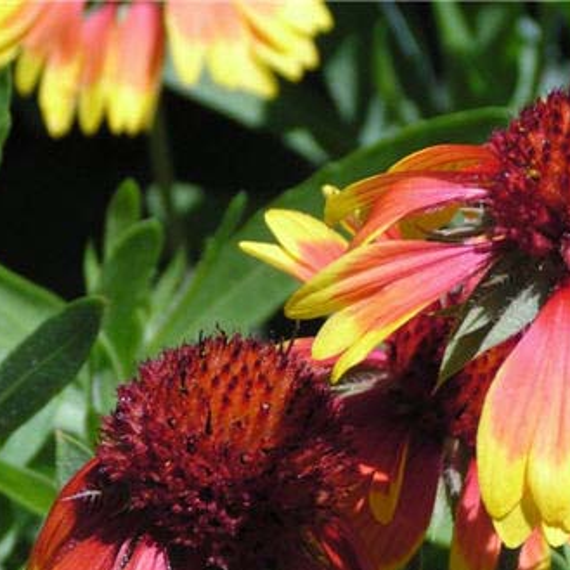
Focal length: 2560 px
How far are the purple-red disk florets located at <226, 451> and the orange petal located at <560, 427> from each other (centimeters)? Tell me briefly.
Estimated: 3.8 cm.

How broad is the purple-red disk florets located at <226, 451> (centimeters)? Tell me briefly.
Around 2.7 cm, I'd say.

